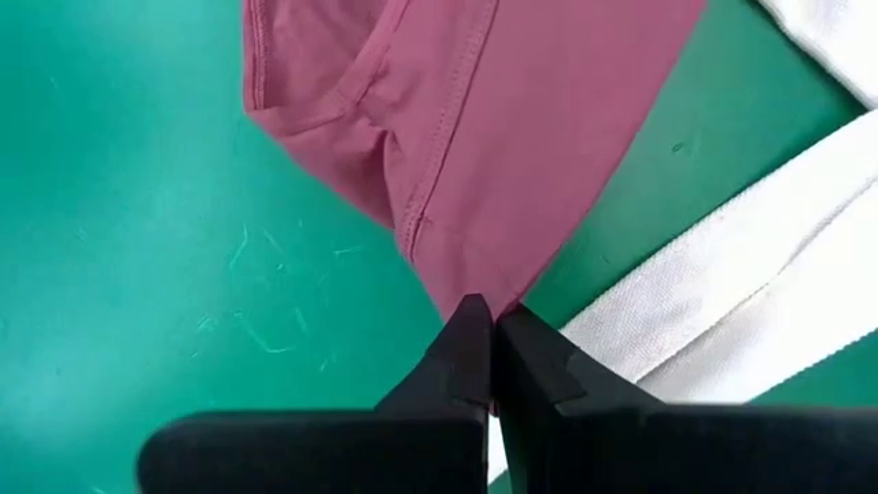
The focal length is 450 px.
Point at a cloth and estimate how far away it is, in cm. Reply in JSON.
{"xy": [748, 301], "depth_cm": 12.2}
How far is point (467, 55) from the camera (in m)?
0.127
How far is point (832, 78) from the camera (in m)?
0.118
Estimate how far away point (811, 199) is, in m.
0.117
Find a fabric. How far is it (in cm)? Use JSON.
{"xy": [458, 107], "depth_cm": 12.8}
